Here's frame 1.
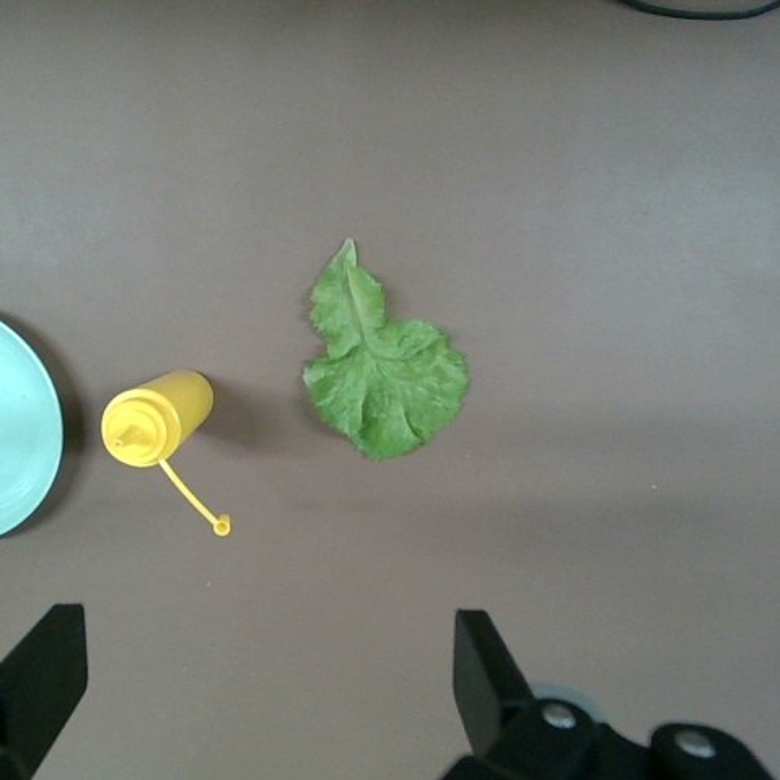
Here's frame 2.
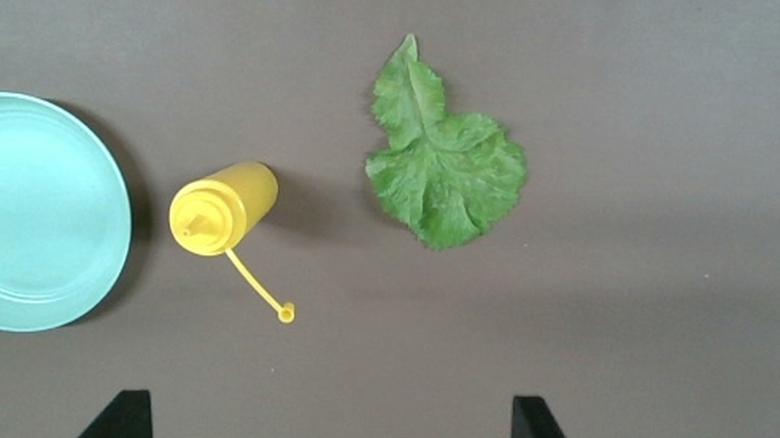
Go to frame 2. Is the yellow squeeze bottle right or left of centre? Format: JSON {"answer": "left"}
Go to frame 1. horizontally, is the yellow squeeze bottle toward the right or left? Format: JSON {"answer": "left"}
